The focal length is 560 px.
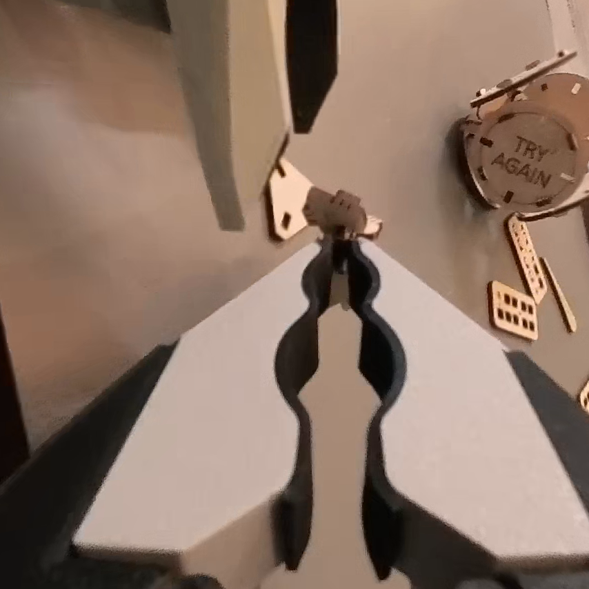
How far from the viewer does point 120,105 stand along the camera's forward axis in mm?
149

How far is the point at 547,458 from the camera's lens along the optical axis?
0.072 m

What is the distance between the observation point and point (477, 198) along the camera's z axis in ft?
0.952

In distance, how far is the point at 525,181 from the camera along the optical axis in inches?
10.04

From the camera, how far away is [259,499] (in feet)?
0.231

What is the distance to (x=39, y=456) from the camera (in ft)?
0.259

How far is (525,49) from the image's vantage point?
387 mm

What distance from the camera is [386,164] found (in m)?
0.233
